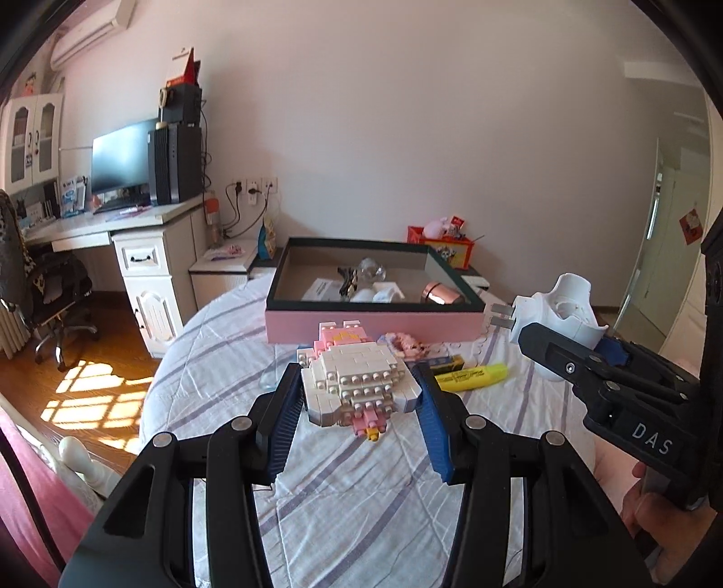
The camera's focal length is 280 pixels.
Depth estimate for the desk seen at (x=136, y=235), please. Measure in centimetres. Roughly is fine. approx. 85 cm
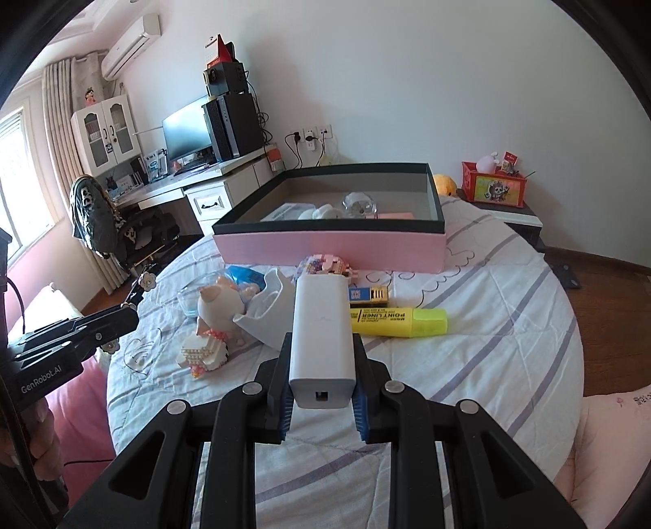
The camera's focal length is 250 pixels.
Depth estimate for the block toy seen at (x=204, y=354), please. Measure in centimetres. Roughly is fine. approx. 18 cm
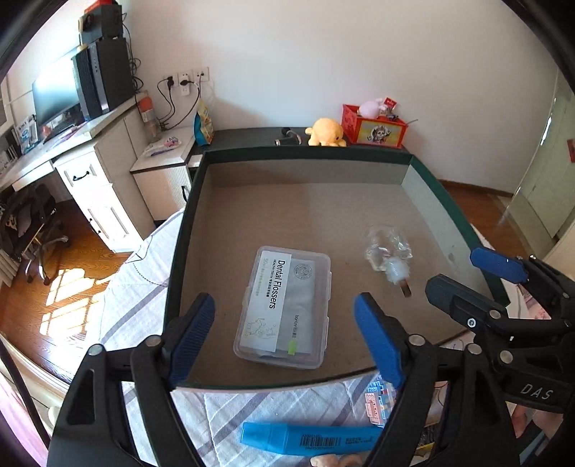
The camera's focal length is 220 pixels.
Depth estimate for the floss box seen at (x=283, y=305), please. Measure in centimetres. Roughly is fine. approx. 15 cm
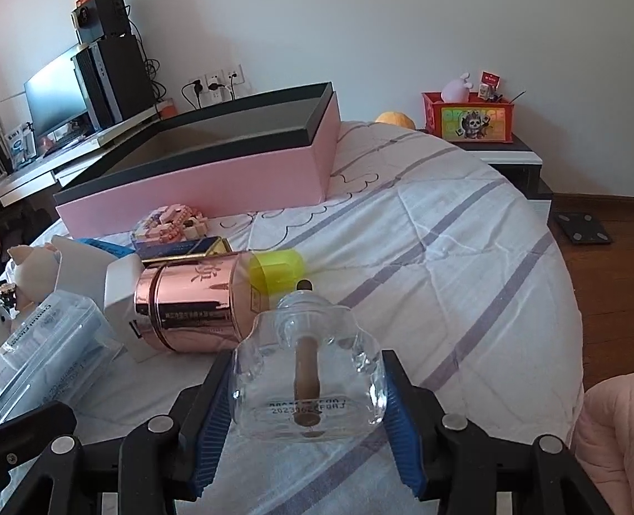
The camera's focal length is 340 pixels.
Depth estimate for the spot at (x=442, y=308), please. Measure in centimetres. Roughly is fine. approx. 15 cm
